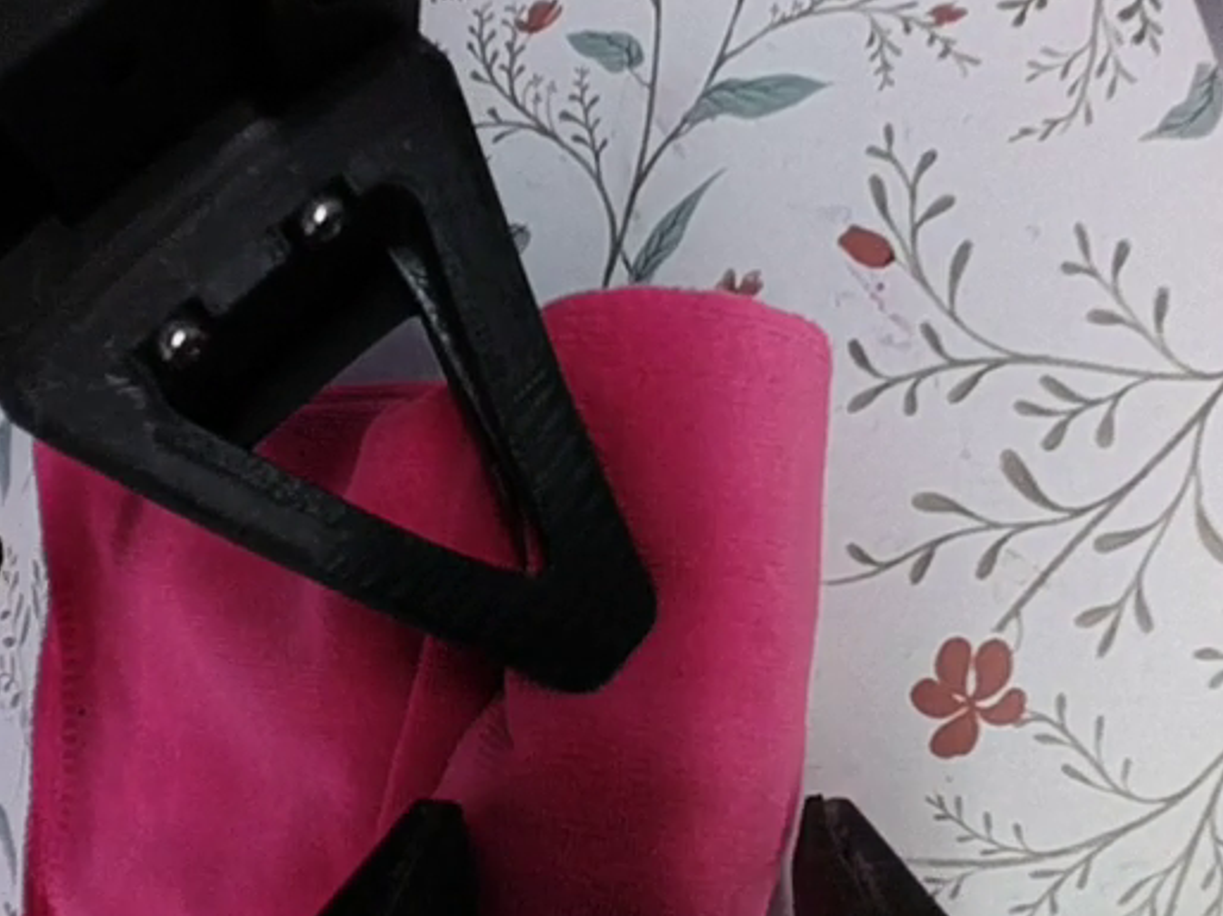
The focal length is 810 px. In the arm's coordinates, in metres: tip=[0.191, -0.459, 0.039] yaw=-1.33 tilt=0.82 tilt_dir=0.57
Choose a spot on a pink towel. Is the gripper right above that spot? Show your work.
Pink towel: pixel (239, 724)
Spot straight below the gripper: (632, 836)
Error right in the image ≈ -0.086 m
Error up in the image ≈ 0.008 m
Image right, in the arm's axes = (cos(yaw), sin(yaw)) = (cos(-1.33), sin(-1.33)) = (0.238, -0.971)
Image up, in the arm's axes = (-sin(yaw), cos(yaw)) = (0.971, 0.238)
Move = error right × image right + error up × image up = -0.086 × (0.238, -0.971) + 0.008 × (0.971, 0.238) = (-0.013, 0.085) m
Target = tip + move = (0.191, -0.459) + (-0.013, 0.085) = (0.178, -0.374) m
Distance to move = √((-0.013)² + 0.085²) = 0.086 m
Lined up (within 0.02 m)? 0.086 ≥ 0.02, so no
